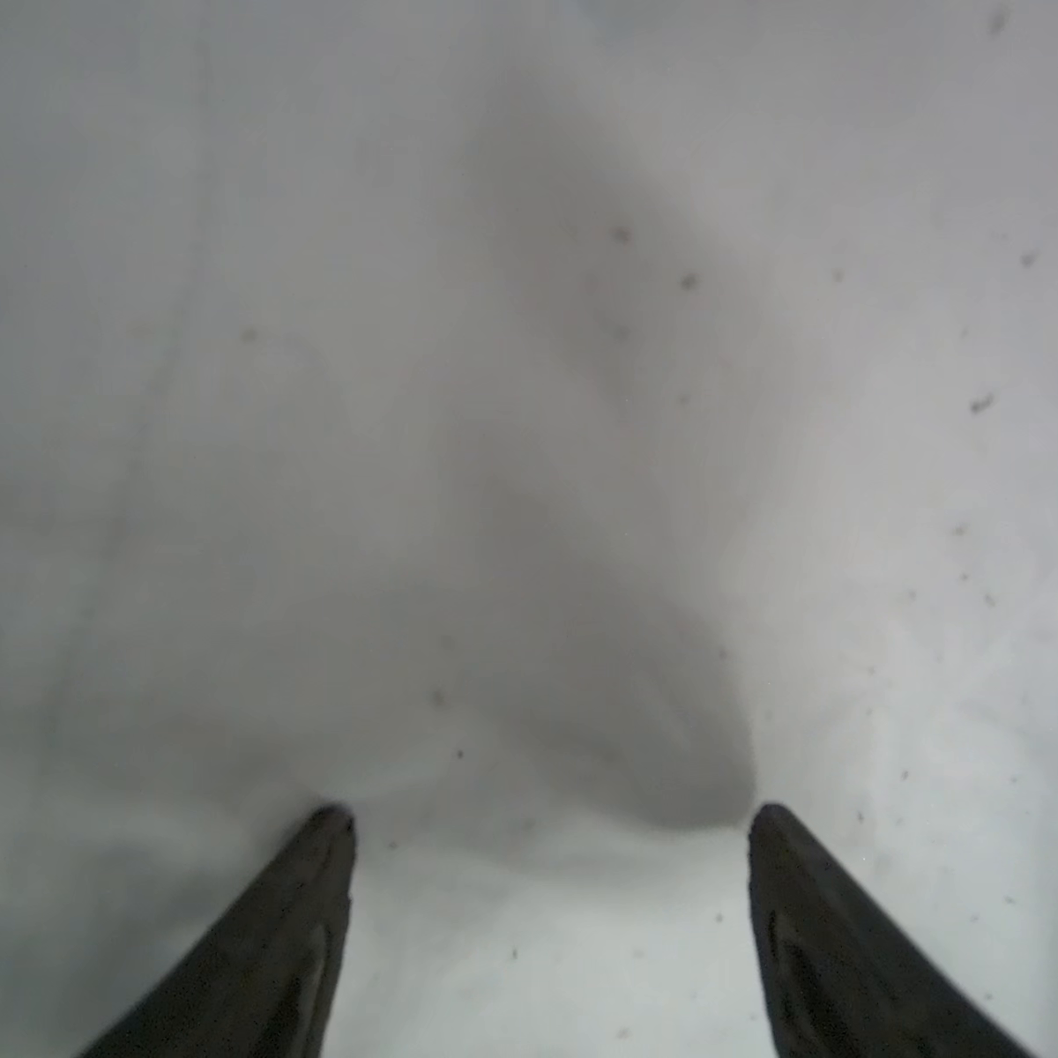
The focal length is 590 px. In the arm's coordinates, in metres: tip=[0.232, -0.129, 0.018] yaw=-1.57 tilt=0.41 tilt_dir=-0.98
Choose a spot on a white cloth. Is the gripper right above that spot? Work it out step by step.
White cloth: at (553, 428)
Where the gripper would land: (512, 813)
Offset right in the image ≈ 0.007 m
Offset up in the image ≈ 0.062 m
Image right, in the arm's axes = (cos(yaw), sin(yaw)) = (cos(-1.57), sin(-1.57)) = (0.001, -1.000)
Image up, in the arm's axes = (-sin(yaw), cos(yaw)) = (1.000, 0.001)
Move = offset right * image right + offset up * image up = 0.007 * (0.001, -1.000) + 0.062 * (1.000, 0.001) = (0.062, -0.007) m
Goal = tip + move = (0.232, -0.129) + (0.062, -0.007) = (0.294, -0.136) m
Length of the move = sqrt(0.062^2 + (-0.007)^2) = 0.062 m
Lined up (within 0.02 m)? 0.062 >= 0.02, so no
